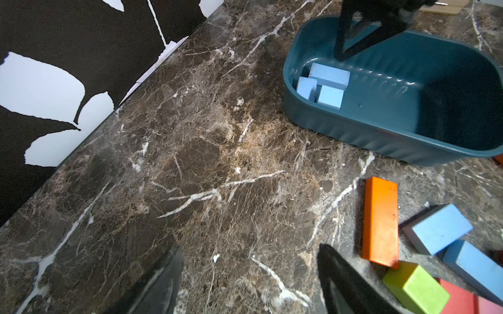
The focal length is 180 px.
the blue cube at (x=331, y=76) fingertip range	274 millimeters
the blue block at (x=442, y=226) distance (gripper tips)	238 millimeters
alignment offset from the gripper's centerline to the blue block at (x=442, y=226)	right: 215 millimeters; down: 68 millimeters
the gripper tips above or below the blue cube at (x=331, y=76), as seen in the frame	below
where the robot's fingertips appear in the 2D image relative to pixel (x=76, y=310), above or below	above
